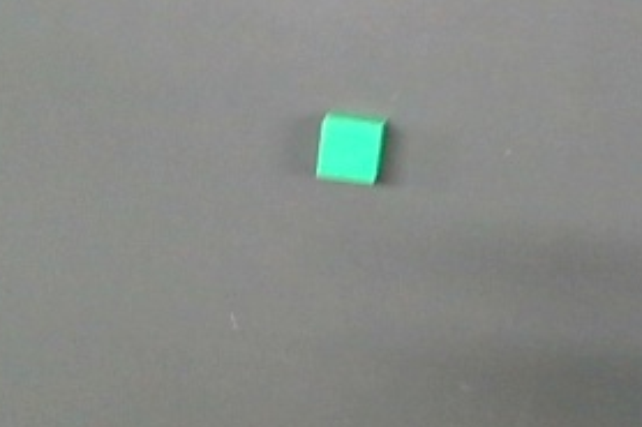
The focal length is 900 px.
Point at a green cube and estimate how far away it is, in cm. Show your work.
Location: (349, 141)
Opposite edges: (318, 145), (383, 152)
Span in the image = sqrt((383 - 318)^2 + (152 - 145)^2) = 65 px
True span: about 3.9 cm
Depth = focal length * true span / span in the image = 900 * 3.9 / 65 = 54.0 cm
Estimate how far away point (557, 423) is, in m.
0.604
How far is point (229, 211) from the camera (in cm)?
58.0
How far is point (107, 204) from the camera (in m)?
0.579
